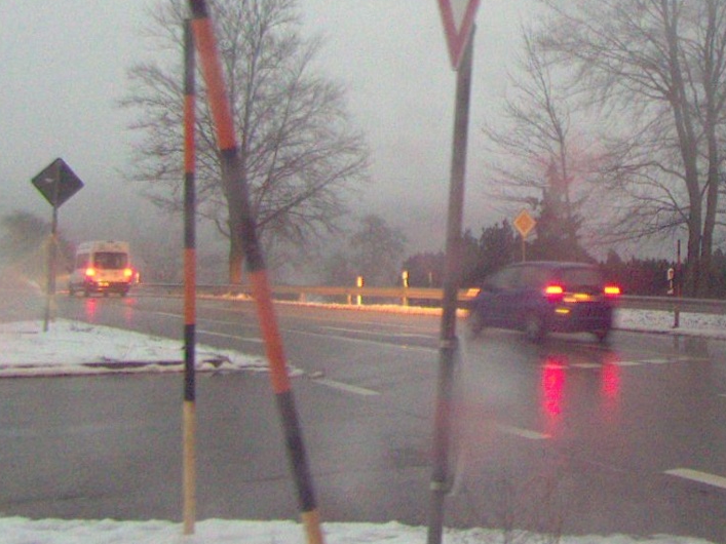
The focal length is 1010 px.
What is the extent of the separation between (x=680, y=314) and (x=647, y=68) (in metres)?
8.36

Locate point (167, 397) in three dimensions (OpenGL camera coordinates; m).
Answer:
(-0.85, -0.53, -4.61)

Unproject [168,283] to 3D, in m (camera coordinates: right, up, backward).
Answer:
(-0.85, -0.05, -4.64)

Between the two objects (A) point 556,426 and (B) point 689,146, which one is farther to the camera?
(B) point 689,146

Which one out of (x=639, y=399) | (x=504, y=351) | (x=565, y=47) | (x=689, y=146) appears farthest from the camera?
(x=689, y=146)

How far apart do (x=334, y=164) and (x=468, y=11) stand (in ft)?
150

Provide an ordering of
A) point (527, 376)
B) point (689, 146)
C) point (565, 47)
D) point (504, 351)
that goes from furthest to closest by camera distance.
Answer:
point (689, 146), point (565, 47), point (504, 351), point (527, 376)

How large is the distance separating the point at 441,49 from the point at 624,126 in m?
31.7

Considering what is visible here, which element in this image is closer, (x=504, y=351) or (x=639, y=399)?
(x=639, y=399)

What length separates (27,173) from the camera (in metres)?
17.1

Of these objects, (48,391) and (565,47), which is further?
(565,47)

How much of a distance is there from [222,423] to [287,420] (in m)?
0.54

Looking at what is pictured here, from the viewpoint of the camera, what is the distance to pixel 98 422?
336 inches

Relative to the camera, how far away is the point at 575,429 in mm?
8557

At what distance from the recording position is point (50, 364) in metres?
12.4

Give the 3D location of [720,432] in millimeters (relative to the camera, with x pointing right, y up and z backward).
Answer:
(3081, -1329, -8444)

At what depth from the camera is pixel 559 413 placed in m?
9.32

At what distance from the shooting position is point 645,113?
30625 mm

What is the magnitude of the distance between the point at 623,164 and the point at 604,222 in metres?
2.19

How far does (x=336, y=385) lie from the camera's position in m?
11.2

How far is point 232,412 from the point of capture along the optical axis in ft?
30.4

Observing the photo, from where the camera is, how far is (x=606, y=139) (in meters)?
31.3

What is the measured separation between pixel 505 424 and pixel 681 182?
24926 mm
